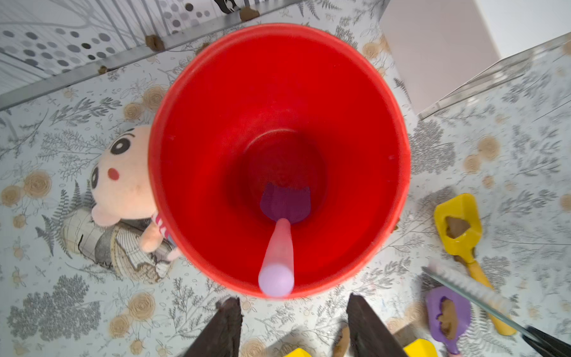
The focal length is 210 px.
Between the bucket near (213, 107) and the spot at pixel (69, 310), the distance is 375 millimetres.
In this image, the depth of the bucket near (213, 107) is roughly 212 millimetres.
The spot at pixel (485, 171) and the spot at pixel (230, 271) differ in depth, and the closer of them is the spot at pixel (230, 271).
